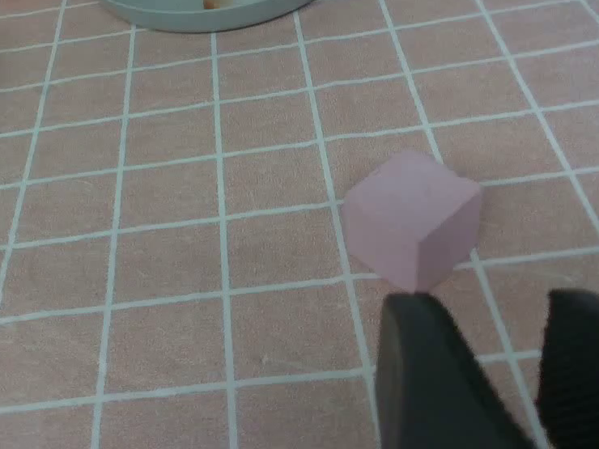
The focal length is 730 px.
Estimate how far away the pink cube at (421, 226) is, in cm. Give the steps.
Real span ~ 5.2 cm
Edges: (352, 188), (469, 253)
Span in pixels = sqrt((469 - 352)**2 + (253 - 188)**2) = 134 px
Distance = focal length * real span / span in pixels = 730 * 5.2 / 134 = 28.3 cm
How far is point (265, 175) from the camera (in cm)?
33.2
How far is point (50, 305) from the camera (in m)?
0.301
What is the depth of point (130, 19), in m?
0.438
